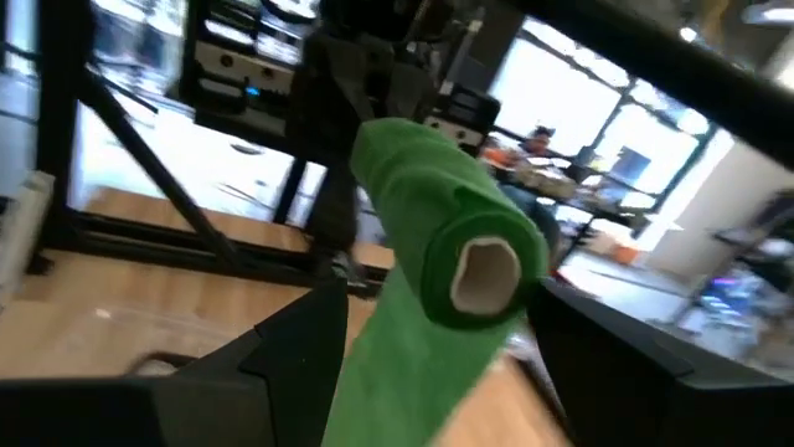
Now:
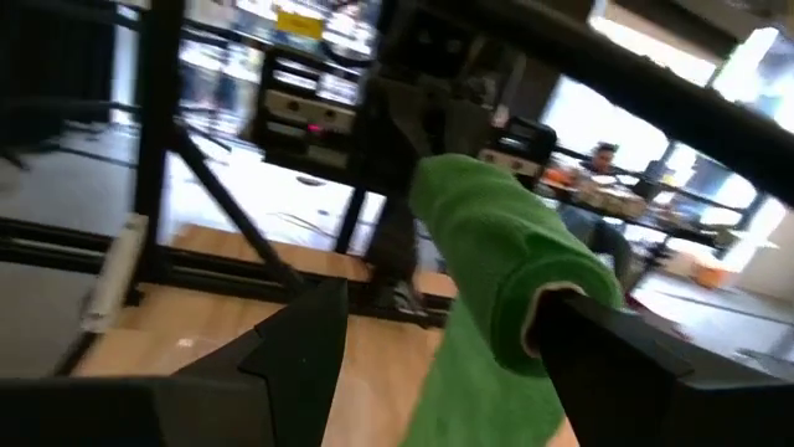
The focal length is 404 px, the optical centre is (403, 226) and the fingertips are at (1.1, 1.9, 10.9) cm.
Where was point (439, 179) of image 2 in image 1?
[379, 142]
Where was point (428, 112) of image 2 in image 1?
[371, 74]
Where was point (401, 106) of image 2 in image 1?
[343, 66]
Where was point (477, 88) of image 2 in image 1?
[422, 58]
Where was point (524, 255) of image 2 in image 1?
[453, 210]
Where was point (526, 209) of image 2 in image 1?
[459, 167]
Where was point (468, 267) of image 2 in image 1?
[401, 225]
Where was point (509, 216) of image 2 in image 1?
[441, 174]
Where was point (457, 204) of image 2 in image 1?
[394, 165]
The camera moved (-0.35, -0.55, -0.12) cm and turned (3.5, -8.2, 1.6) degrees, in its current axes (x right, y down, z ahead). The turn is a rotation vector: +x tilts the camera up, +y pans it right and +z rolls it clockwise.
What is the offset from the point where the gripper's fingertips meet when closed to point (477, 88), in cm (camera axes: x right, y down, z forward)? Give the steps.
Same point in image 1: (422, 58)
Lens distortion: small, but the point shifts too little to triangulate reliably
Depth ≈ 22.0 cm
Right of the camera = (x - centre x) · depth / focal length = (477 - 403) · 22.0 / 404 = 4.0 cm
Down from the camera = (y - centre y) · depth / focal length = (88 - 226) · 22.0 / 404 = -7.5 cm
From the fingertips = (right, down, depth) - fingertips = (4.0, -7.5, 22.0) - (1.1, 1.9, 10.9) = (2.9, -9.4, 11.1) cm
Between the fingers? no
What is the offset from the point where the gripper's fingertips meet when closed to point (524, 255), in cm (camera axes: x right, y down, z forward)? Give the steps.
Same point in image 1: (453, 210)
Lens distortion: small
With the camera's turn undone = (453, 210) rotated by (-3.5, 8.2, -1.6) degrees = (513, 232)
Disparity in y = 232 - 255 = -23 px
Pixels from centre = 232 - 226 = 6 px
Depth = (focal length · move down - pixels from centre · move ahead) / disparity = (404 · (-0.55) - 6 · (-0.12)) / (-23) = (-222.2 - (-0.72)) / (-23) = -221.48 / (-23) = 9.6 cm
Right of the camera = (x - centre x) · depth / focal length = (524 - 403) · 9.6 / 404 = 2.9 cm
Down from the camera = (y - centre y) · depth / focal length = (255 - 226) · 9.6 / 404 = 0.7 cm
From the fingertips = (right, down, depth) - fingertips = (2.9, 0.7, 9.6) - (1.1, 1.9, 10.9) = (1.8, -1.2, -1.3) cm
Between the fingers? maybe
